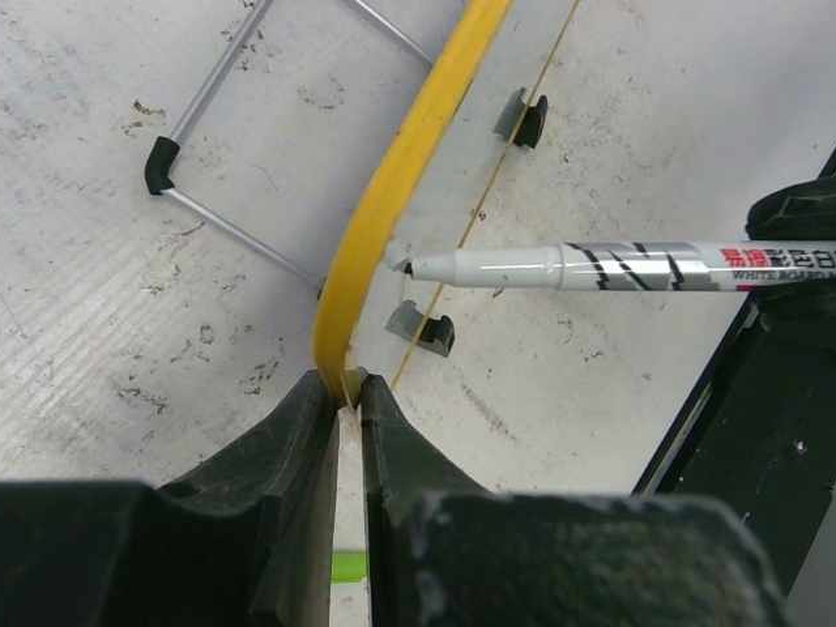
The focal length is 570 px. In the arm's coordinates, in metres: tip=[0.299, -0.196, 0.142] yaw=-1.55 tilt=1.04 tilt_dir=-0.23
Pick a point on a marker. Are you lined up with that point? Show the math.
Marker: at (632, 267)
Spot straight below the gripper: (251, 382)
Error right in the picture ≈ 0.038 m
Error up in the picture ≈ 0.023 m
Picture right, in the arm's axes = (cos(yaw), sin(yaw)) = (cos(-1.55), sin(-1.55)) = (0.021, -1.000)
Picture up, in the arm's axes = (-sin(yaw), cos(yaw)) = (1.000, 0.021)
Move = error right × picture right + error up × picture up = 0.038 × (0.021, -1.000) + 0.023 × (1.000, 0.021) = (0.024, -0.038) m
New position = tip + move = (0.299, -0.196) + (0.024, -0.038) = (0.323, -0.234) m
Length of the move = √(0.024² + (-0.038)²) = 0.045 m
Lined up (within 0.02 m)? 0.045 ≥ 0.02, so no
